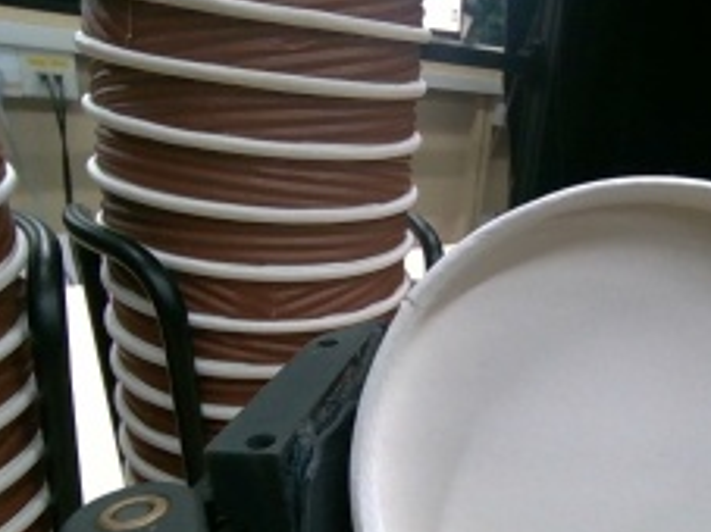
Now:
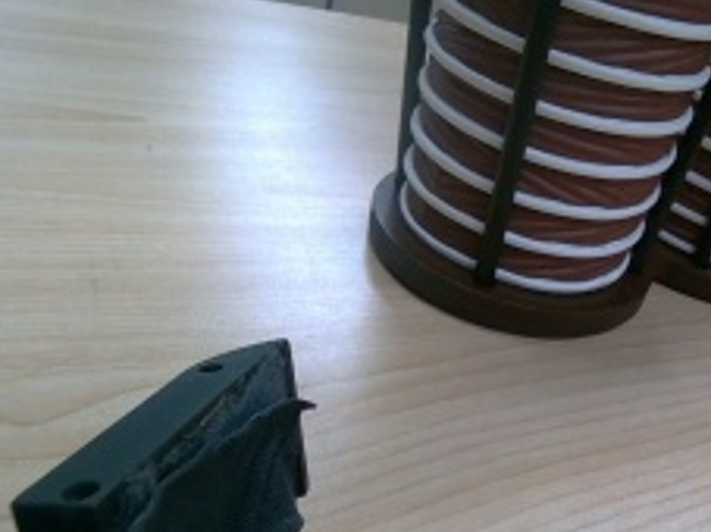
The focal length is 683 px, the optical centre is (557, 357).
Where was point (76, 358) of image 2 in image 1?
out of view
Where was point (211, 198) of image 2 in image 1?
out of view
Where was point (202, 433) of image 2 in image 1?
on the gripper
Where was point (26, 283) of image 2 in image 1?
out of view
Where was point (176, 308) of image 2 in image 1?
out of view
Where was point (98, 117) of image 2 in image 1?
out of view
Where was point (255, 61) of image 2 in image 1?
out of view
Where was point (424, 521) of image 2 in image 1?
out of view
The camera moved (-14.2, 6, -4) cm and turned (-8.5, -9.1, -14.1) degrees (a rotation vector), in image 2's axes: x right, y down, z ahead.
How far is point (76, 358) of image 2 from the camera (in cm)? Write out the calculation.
Match in image 1: out of view, so can't triangulate
Depth by eye ≈ 16.4 cm
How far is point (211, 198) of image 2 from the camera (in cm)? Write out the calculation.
Match in image 1: out of view, so can't triangulate
Depth by eye ≈ 23.5 cm
